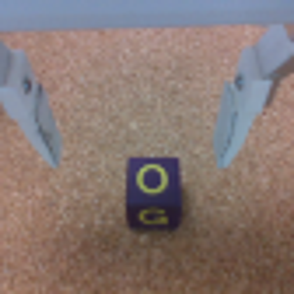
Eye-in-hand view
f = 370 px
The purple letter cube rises 3 cm from the table.
